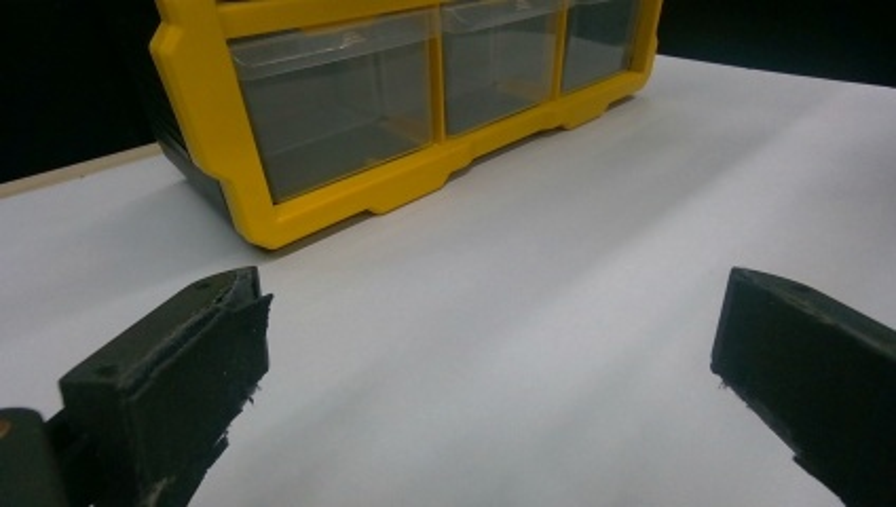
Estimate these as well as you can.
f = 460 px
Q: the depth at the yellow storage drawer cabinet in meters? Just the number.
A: 0.232
